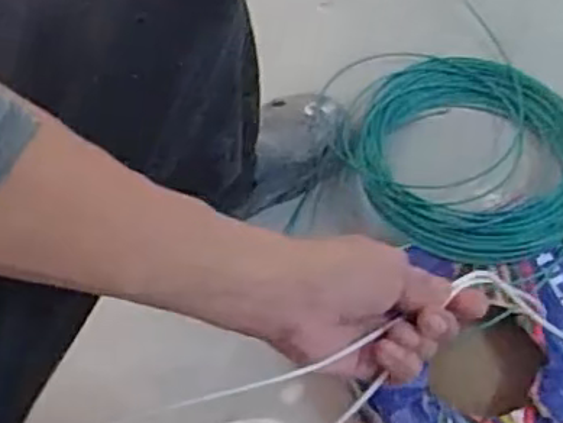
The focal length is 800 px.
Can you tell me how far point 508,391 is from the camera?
2.877ft

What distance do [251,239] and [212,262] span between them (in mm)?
28

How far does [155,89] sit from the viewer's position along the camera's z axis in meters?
0.55

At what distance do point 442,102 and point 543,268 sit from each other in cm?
24.9

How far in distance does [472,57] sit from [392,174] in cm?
23.0

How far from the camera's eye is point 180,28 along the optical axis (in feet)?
1.68

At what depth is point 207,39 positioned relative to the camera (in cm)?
52.7

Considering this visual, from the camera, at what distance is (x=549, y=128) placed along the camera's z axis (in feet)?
3.14

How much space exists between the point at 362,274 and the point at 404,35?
65.7 centimetres

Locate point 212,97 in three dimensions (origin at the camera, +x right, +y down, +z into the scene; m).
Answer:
(-0.049, -0.081, 0.571)

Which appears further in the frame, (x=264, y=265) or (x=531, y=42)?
(x=531, y=42)

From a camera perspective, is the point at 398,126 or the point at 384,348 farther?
the point at 398,126

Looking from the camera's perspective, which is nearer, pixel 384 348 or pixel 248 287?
pixel 248 287

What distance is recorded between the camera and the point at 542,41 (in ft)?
3.42

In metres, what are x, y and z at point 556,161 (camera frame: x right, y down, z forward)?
(0.317, -0.058, 0.928)

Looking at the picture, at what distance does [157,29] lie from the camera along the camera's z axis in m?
0.51

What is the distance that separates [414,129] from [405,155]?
51 millimetres

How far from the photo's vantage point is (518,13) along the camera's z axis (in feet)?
3.44

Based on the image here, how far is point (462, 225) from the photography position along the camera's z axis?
2.892ft

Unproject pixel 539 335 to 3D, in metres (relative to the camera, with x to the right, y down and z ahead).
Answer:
(0.276, 0.132, 0.862)

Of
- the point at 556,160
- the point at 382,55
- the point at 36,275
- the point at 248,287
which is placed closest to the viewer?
the point at 36,275

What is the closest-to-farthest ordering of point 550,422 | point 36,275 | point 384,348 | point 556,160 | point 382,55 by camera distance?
1. point 36,275
2. point 384,348
3. point 550,422
4. point 556,160
5. point 382,55
